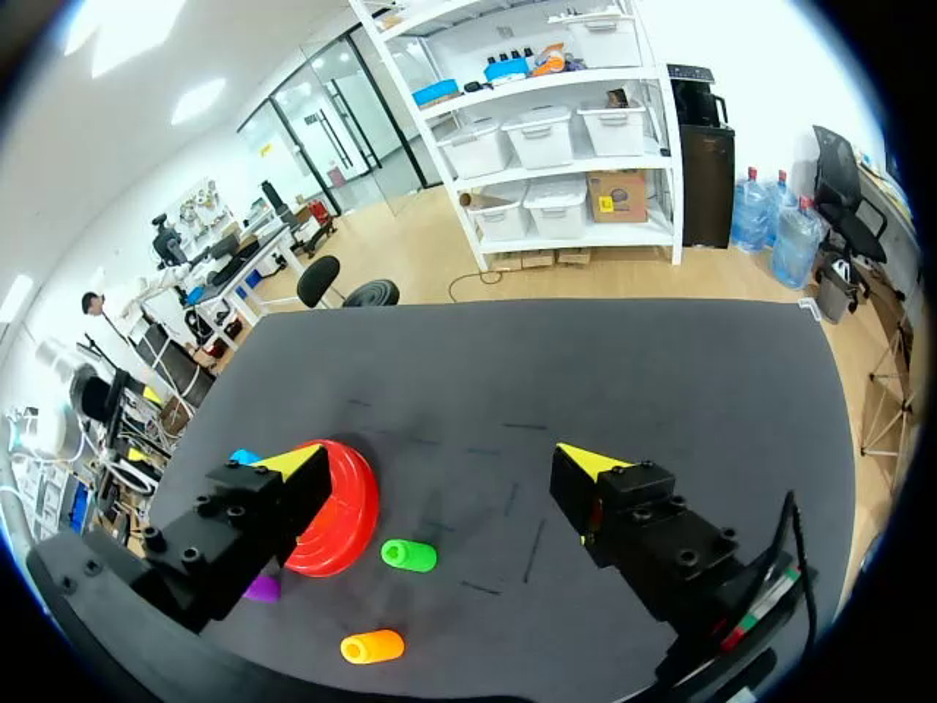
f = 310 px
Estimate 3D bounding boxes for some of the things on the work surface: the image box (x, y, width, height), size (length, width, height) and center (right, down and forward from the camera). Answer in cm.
- green plastic cylinder: [381, 539, 57, 34]; [2.7, 2.7, 5.1]; [-4.3, 17.3, 21.8] cm

